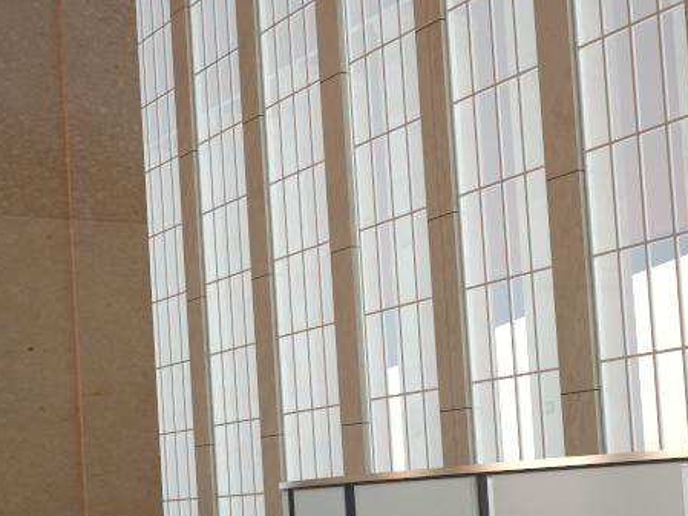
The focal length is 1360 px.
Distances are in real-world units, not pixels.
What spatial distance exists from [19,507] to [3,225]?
72.5 inches

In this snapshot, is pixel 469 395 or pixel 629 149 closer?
pixel 629 149

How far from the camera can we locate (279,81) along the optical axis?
30050 millimetres

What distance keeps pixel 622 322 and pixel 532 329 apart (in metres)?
2.19

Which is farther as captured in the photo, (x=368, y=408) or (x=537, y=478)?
(x=368, y=408)

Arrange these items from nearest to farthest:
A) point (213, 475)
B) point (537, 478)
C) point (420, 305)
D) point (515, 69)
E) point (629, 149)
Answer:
point (537, 478) < point (629, 149) < point (515, 69) < point (420, 305) < point (213, 475)

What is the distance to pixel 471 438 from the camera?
77.5 ft

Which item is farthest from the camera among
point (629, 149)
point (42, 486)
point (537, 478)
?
point (629, 149)

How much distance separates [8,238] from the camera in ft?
30.1

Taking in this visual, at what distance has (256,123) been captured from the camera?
100ft

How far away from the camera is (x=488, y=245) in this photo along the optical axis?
2366cm

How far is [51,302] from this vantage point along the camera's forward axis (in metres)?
9.23

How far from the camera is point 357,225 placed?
2721 cm

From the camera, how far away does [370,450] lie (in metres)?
26.5

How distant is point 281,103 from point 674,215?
12100mm

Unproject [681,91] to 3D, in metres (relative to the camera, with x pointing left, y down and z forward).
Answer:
(-4.95, -2.45, 19.99)

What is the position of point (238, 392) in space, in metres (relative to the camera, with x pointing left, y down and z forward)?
(2.41, 3.09, 31.15)

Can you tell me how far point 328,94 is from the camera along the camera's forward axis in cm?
2804

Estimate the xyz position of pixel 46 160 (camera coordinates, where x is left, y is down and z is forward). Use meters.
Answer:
(1.97, -0.64, 9.41)

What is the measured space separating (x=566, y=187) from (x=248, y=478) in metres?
12.1

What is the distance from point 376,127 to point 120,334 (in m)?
17.8

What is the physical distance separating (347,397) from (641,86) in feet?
30.8

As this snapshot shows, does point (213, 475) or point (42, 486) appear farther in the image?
point (213, 475)
